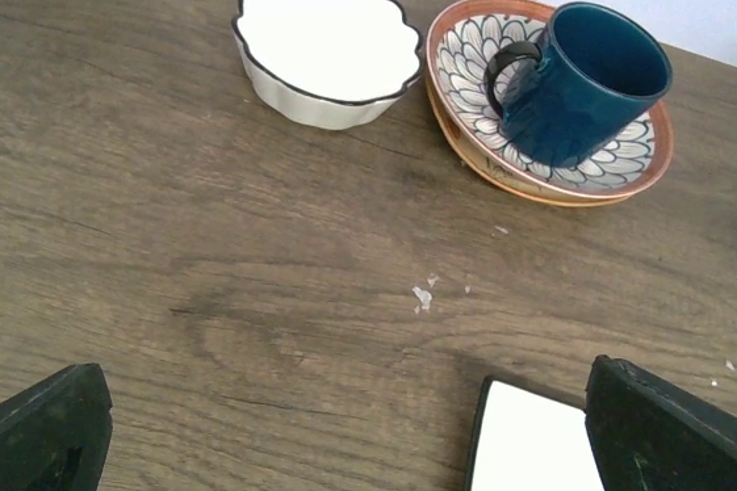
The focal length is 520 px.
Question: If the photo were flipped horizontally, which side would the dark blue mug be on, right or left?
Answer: left

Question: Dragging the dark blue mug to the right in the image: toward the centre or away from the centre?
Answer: away from the centre

